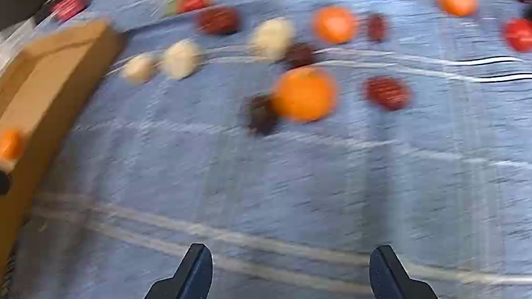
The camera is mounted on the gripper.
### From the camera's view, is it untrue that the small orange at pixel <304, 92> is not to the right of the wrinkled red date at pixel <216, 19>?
yes

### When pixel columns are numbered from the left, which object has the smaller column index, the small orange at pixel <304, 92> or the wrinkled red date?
the wrinkled red date

